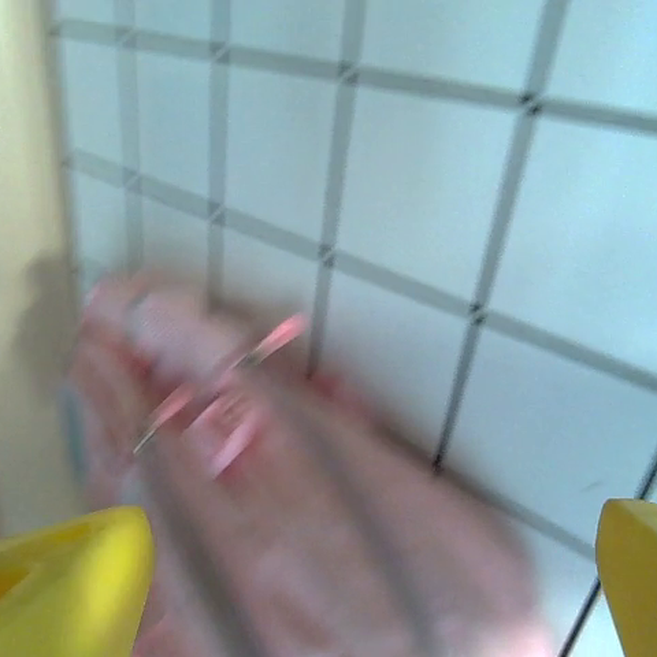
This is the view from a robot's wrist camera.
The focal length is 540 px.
In order to align with the backpack at pixel 251,534, should the arm translate left or right?
a) left
b) right
a) left
how far forward must the claw go to be level with the backpack at pixel 251,534
a) 15.1 centimeters
b) 22.1 centimeters
c) 32.4 centimeters
d) 47.5 centimeters
a) 15.1 centimeters
In the gripper's own frame, what's the up/down move from the current aim to the backpack at pixel 251,534?
a) up 16.1 centimeters
b) down 16.1 centimeters
b) down 16.1 centimeters
